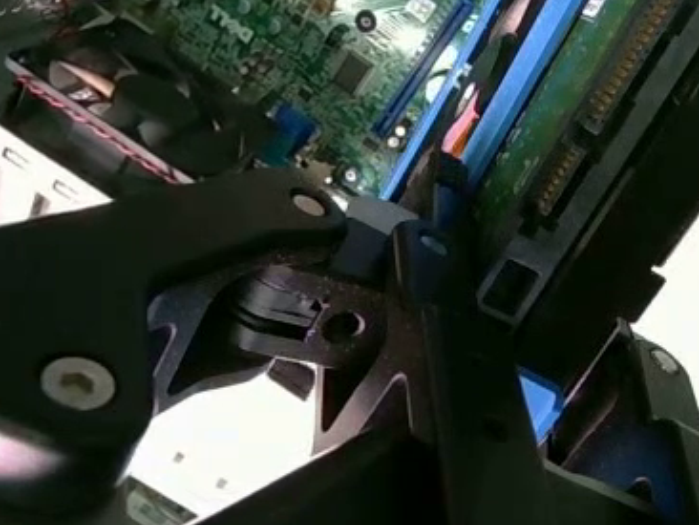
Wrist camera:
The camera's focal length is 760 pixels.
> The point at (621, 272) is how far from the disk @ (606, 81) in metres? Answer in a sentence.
The distance is about 0.031m.
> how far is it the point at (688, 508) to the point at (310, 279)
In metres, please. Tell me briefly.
Looks like 0.058m.
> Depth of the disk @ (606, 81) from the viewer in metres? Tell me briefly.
Around 0.111m.
